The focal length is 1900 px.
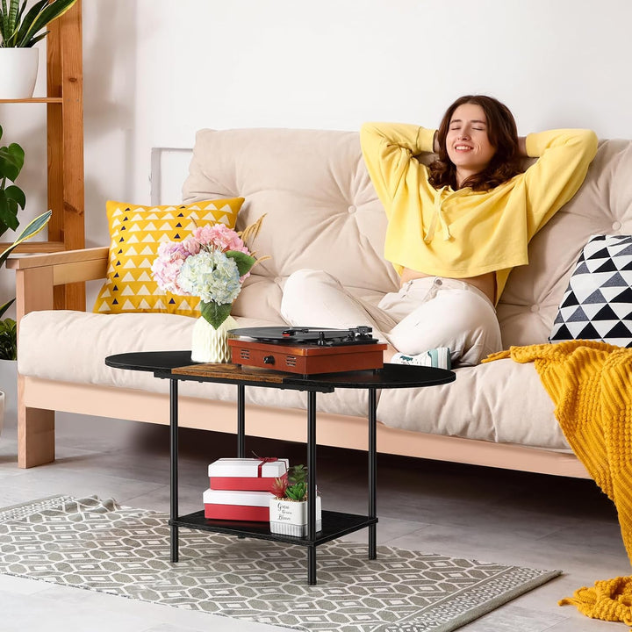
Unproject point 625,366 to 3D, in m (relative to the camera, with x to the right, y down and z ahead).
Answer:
(0.63, 0.10, 3.88)

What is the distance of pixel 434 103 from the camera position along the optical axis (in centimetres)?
623

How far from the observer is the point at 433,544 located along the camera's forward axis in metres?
4.26

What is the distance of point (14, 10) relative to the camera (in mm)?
6755

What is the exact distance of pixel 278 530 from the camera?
378cm

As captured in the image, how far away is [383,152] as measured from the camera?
5.52 m

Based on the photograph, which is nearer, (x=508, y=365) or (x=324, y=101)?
(x=508, y=365)

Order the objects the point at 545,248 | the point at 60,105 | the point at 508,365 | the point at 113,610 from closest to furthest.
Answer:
the point at 113,610
the point at 508,365
the point at 545,248
the point at 60,105

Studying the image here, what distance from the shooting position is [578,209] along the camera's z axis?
16.9 feet

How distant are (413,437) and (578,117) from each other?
177 centimetres

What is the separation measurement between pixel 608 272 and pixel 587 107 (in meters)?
1.21

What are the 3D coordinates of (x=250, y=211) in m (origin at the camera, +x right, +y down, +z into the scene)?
(-0.20, -0.32, 5.84)

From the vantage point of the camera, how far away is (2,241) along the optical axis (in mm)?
7828

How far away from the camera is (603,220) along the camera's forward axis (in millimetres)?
5145

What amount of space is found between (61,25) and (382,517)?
3069 mm

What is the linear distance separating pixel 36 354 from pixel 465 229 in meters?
1.22

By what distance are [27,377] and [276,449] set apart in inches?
37.5

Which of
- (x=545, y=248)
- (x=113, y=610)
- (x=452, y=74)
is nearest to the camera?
(x=113, y=610)

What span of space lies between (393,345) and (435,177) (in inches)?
35.0

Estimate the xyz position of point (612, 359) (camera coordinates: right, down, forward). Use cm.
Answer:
(62, 9, 395)

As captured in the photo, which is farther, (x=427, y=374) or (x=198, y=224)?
(x=198, y=224)

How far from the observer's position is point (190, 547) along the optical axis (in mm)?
4173

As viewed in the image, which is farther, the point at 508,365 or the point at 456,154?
the point at 456,154
